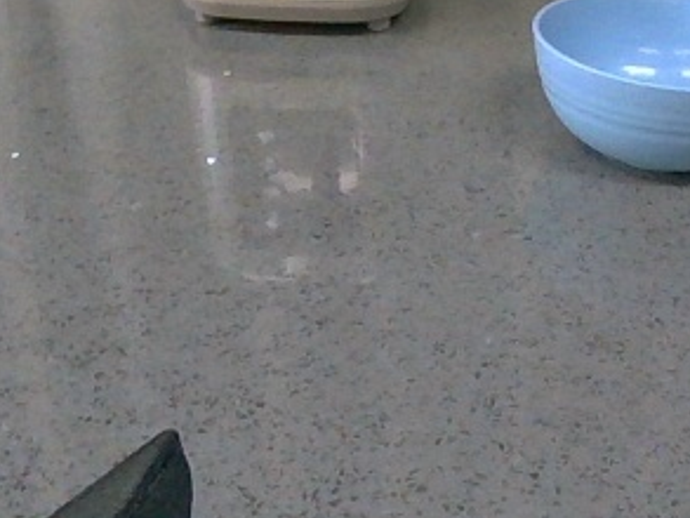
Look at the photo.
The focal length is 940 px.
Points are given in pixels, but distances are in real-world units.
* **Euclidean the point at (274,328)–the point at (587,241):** 13.3 cm.
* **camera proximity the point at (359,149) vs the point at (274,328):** The point at (274,328).
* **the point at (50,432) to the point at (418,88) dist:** 29.8 cm.
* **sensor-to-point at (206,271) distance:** 36.8 cm.
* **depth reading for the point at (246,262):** 37.3 cm.
